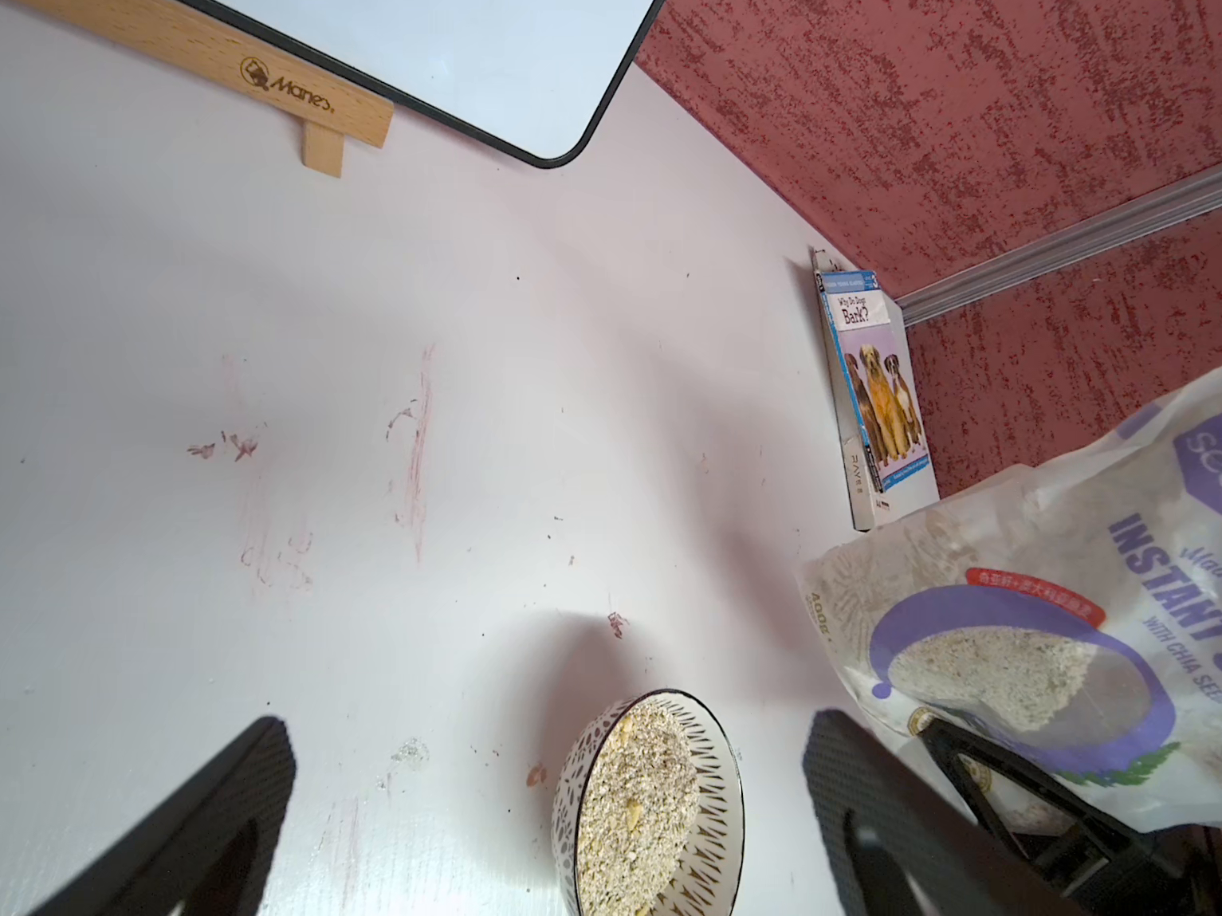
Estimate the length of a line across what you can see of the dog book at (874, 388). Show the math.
Real size ≈ 23.2 cm
Endpoints: (849, 271), (895, 485)
Size in the image = sqrt((895 - 849)^2 + (485 - 271)^2) = 219 px
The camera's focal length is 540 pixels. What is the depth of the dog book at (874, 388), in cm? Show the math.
Distance from the camera = focal length * real size / size in the image = 540 * 23.2 / 219 = 57.2 cm
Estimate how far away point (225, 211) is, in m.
0.251
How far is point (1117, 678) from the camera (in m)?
0.199
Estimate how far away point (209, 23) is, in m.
0.207
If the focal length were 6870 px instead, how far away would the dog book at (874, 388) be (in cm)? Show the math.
Distance from the camera = focal length * real size / size in the image = 6870 * 23.2 / 219 = 727.8 cm
